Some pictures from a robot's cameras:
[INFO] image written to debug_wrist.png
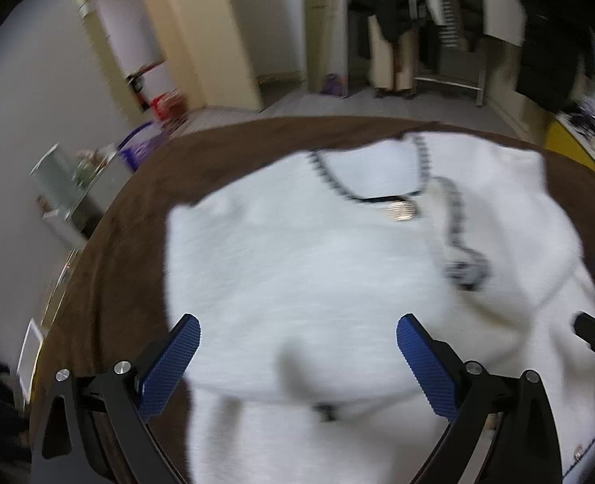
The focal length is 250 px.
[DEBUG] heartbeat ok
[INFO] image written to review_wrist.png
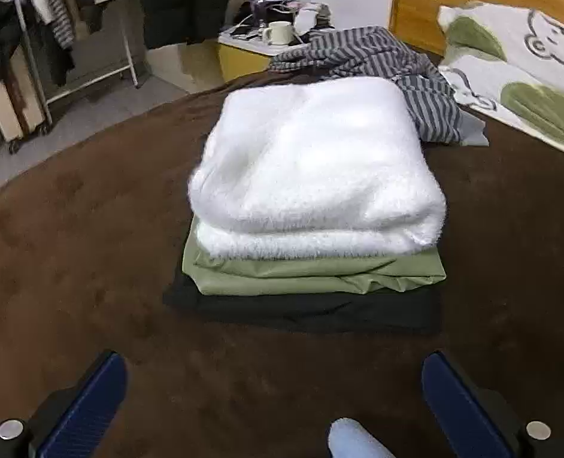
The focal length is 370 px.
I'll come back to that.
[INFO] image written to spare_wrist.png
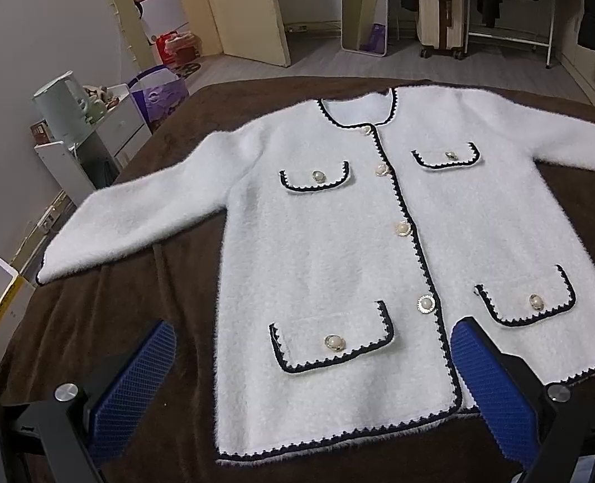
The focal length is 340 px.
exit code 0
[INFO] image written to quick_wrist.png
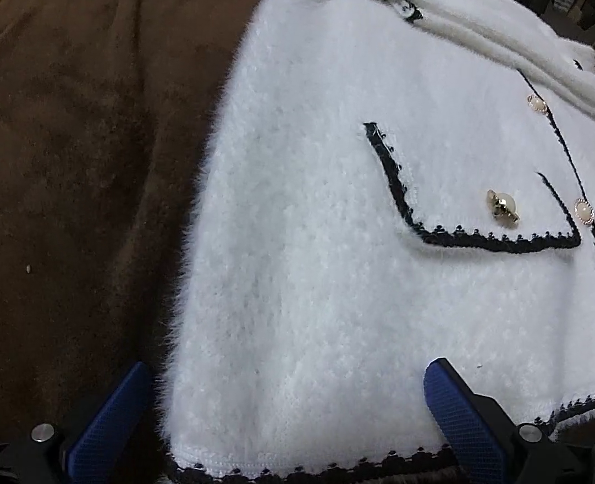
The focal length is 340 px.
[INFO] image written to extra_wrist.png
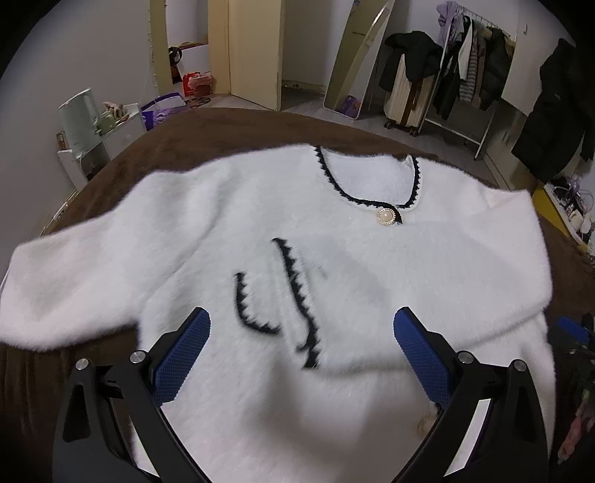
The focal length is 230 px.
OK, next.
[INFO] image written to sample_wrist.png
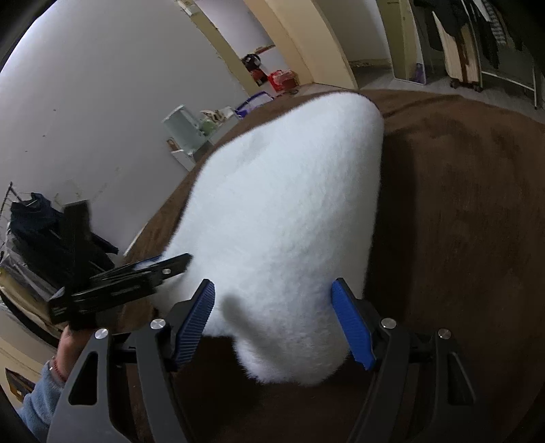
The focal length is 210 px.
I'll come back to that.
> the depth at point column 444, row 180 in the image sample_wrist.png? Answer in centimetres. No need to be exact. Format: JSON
{"estimate_cm": 16}
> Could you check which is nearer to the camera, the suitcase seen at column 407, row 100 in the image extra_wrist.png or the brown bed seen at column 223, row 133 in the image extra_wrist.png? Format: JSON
{"estimate": "brown bed"}
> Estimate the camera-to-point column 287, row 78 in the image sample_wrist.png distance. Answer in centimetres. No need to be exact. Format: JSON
{"estimate_cm": 202}
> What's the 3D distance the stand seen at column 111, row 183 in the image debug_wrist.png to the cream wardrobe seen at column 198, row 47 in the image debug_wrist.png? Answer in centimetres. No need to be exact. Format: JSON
{"estimate_cm": 135}
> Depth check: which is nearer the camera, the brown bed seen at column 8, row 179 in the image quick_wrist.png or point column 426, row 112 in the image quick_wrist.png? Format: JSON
{"estimate": "brown bed seen at column 8, row 179 in the image quick_wrist.png"}
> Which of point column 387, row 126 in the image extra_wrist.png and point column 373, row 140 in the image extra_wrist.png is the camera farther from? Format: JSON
{"estimate": "point column 387, row 126 in the image extra_wrist.png"}
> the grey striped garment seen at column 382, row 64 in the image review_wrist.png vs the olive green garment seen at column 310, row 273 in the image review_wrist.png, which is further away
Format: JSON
{"estimate": "grey striped garment"}
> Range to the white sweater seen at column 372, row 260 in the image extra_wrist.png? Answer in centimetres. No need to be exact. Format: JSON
{"estimate_cm": 20}
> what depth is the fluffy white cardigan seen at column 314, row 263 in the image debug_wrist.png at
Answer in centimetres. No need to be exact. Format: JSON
{"estimate_cm": 21}
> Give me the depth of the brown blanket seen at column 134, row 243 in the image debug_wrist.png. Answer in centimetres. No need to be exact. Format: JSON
{"estimate_cm": 28}
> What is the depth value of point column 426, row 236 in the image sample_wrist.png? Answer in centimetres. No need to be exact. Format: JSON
{"estimate_cm": 15}
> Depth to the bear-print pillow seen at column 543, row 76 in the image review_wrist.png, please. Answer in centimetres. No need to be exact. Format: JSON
{"estimate_cm": 70}
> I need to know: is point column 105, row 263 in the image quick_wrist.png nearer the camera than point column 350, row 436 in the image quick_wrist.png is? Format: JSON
{"estimate": false}
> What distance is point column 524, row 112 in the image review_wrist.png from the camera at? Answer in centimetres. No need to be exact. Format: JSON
{"estimate_cm": 75}
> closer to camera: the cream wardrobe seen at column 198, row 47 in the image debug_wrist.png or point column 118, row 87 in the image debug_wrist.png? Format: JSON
{"estimate": "point column 118, row 87 in the image debug_wrist.png"}
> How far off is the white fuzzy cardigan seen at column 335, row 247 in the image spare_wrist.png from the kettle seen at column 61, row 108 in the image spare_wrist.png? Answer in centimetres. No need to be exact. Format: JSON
{"estimate_cm": 115}
